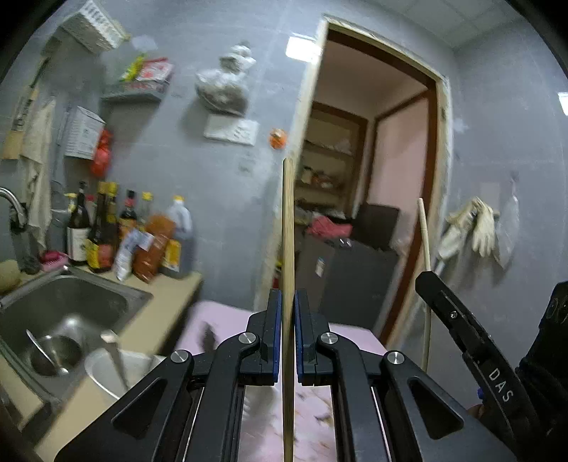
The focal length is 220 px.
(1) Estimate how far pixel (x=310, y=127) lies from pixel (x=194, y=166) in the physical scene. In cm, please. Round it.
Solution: 166 cm
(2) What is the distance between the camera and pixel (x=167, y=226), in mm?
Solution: 584 mm
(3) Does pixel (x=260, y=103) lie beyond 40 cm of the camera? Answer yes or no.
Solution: yes
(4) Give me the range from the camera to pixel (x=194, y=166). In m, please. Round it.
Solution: 0.65 m
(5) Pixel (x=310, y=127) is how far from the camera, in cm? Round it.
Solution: 195 cm
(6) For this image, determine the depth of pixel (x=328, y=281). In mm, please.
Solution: 1181 mm
